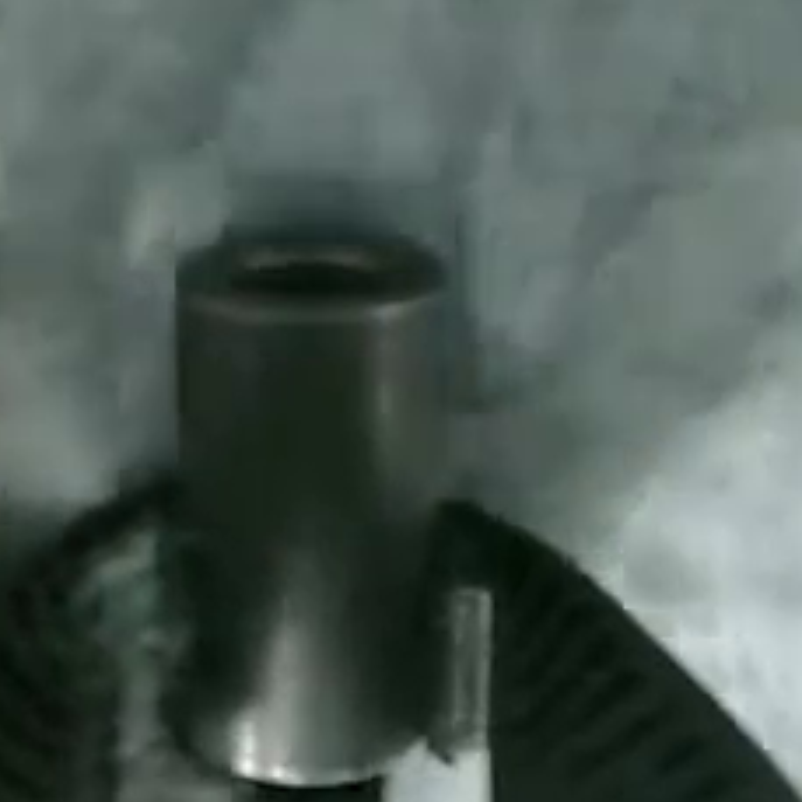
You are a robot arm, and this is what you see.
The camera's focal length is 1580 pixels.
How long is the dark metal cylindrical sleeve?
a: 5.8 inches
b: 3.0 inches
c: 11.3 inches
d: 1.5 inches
d

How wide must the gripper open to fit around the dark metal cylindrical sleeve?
0.7 inches.

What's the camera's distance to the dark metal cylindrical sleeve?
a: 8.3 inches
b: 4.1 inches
b

